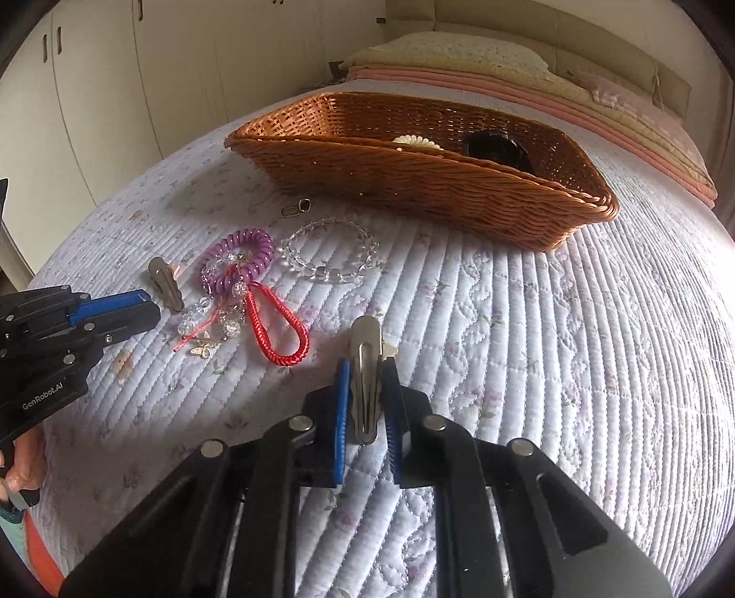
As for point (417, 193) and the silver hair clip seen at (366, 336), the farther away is point (417, 193).
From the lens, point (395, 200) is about 18.9 cm away.
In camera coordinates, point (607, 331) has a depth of 13.3 cm.
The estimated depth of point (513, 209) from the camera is 14.8 cm.
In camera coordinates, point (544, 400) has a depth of 11.1 cm.
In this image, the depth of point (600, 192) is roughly 12.7 cm.
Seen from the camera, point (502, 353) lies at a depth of 12.9 cm.
